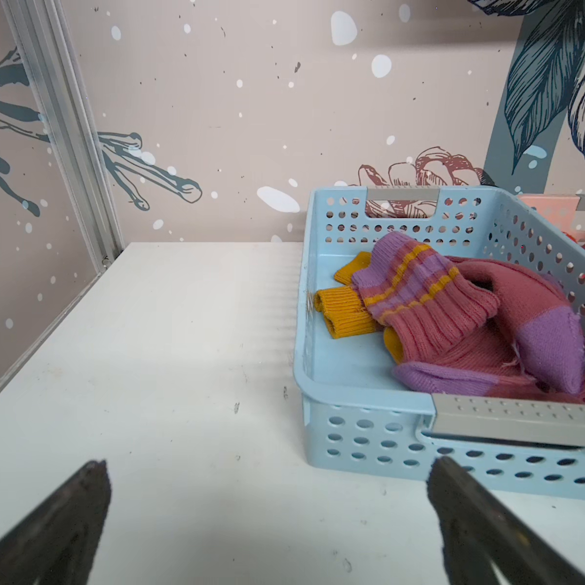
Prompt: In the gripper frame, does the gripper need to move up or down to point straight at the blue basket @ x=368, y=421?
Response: down

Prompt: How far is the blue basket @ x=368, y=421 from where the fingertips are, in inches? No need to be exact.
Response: 4

